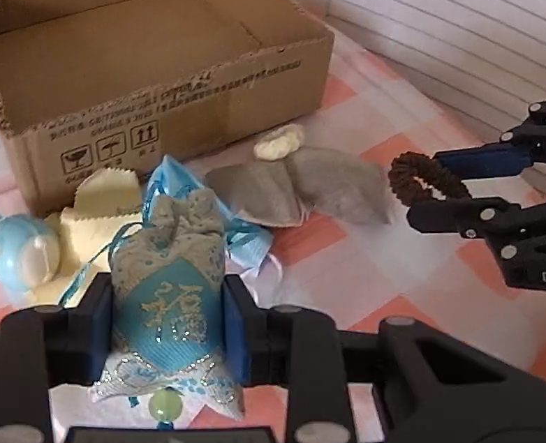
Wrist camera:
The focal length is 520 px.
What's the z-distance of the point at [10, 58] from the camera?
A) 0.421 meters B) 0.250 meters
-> A
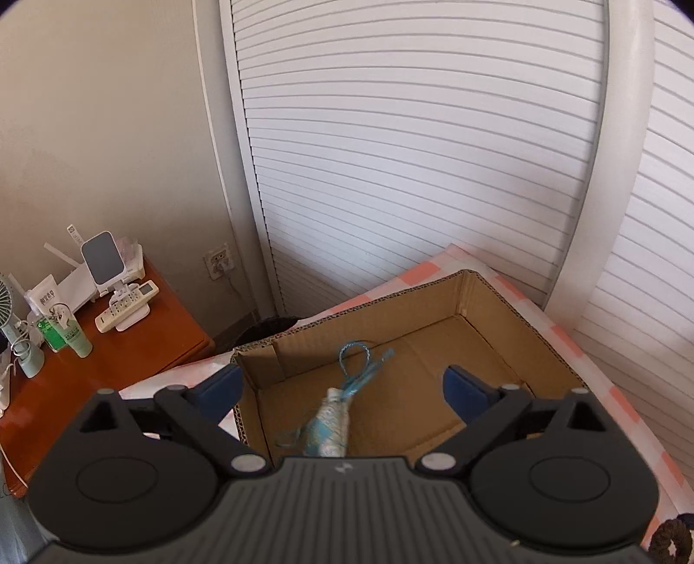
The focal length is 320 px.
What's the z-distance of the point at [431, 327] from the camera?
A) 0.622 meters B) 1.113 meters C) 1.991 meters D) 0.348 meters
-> D
